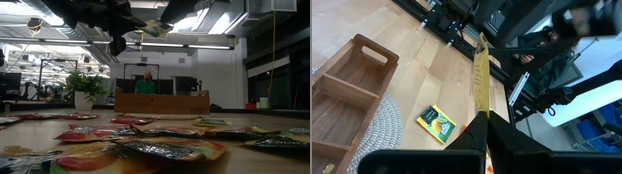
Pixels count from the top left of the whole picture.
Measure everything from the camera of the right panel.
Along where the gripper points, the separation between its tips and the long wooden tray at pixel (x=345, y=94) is 10.3 cm.
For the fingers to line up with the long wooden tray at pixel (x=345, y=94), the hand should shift 18.1 cm to the left.
